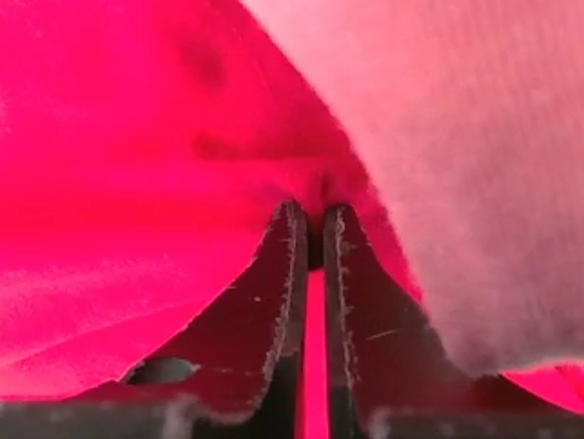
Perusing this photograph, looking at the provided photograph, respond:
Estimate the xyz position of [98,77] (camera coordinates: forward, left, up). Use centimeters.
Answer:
(16.2, 4.3, 3.2)

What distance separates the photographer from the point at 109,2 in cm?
15.7

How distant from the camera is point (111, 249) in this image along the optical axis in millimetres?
170

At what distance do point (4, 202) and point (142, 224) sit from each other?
0.035 m

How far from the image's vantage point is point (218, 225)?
0.165m

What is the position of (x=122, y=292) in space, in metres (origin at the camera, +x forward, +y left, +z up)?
(0.173, 0.041, -0.018)

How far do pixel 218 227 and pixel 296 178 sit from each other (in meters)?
0.022

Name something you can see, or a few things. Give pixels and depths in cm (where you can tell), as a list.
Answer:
- pink cloth [563,46]
- crimson cloth [57,155]: 16.8 cm

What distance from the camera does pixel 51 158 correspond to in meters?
0.169

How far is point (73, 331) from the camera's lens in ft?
0.591

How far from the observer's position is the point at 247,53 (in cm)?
15.9

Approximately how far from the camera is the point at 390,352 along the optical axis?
0.276 feet

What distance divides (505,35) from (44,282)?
0.409 feet

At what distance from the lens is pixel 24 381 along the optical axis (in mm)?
187
